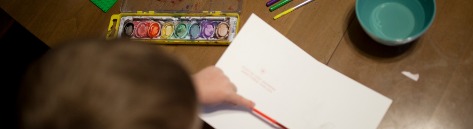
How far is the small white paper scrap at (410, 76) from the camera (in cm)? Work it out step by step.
Edge pixels: (401, 72), (419, 76)
True span: about 3.9 cm
Apparent span = sqrt((419 - 401)^2 + (76 - 72)^2) = 18 px
Focal length: about 220 px
Distance from the camera = focal length * true span / apparent span = 220 * 3.9 / 18 = 47.7 cm
